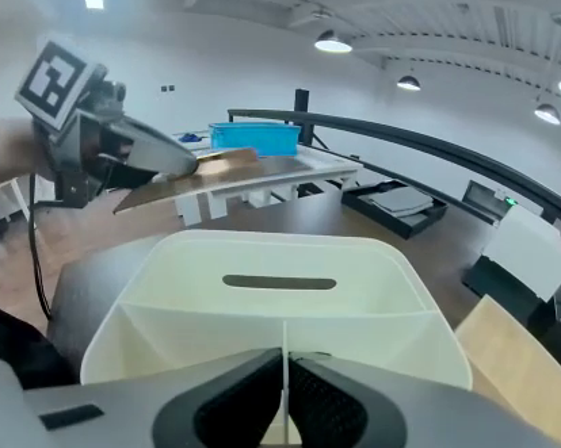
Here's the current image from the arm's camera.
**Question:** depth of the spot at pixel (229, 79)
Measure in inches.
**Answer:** 134.9 in

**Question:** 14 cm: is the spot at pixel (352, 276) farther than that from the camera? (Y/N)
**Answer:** Y

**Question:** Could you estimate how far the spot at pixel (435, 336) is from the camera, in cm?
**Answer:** 10.6 cm

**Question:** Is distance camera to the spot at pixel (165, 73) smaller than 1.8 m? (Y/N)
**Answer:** N

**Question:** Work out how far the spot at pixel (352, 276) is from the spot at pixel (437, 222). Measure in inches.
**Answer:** 20.9 in

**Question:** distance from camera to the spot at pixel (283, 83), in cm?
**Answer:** 391.0 cm

